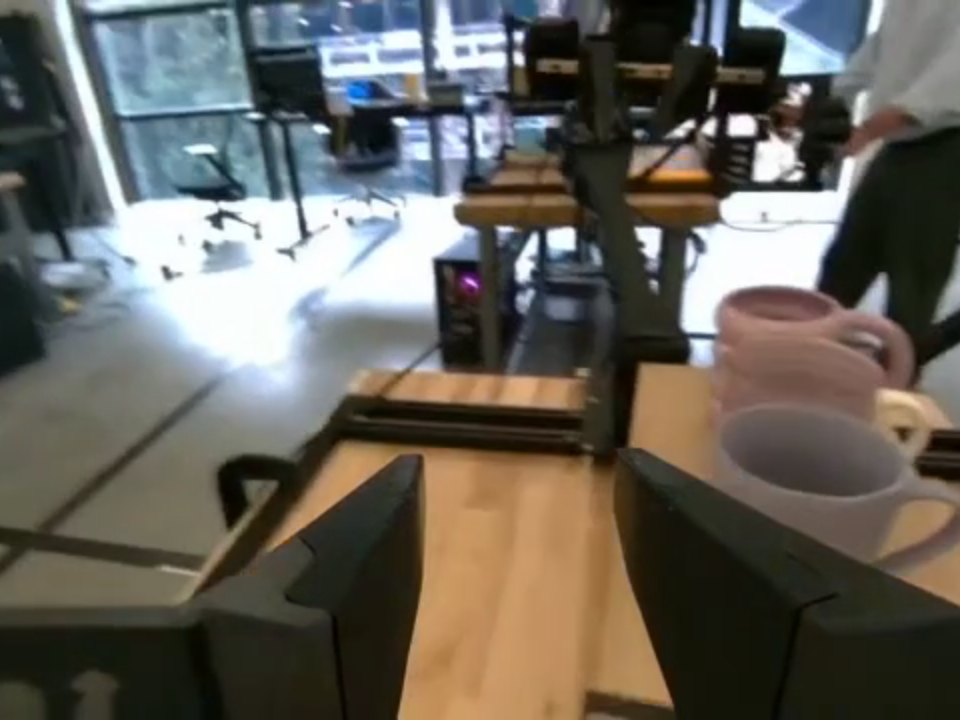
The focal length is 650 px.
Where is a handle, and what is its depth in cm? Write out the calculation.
Location: (861, 323)
Edge pixels: (861, 312), (911, 379)
Apparent size = √((911 − 861)² + (379 − 312)²) = 84 px
Physical size ≈ 5.7 cm
Depth = focal length × physical size ÷ apparent size = 650 × 5.7 ÷ 84 = 44.1 cm
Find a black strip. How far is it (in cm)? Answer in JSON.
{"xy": [137, 557], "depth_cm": 179.5}
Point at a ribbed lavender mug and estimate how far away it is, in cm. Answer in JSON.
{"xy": [813, 469], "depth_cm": 35.2}
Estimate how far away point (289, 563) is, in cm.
6.7
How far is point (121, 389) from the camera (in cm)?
270.3
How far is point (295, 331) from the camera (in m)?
3.136
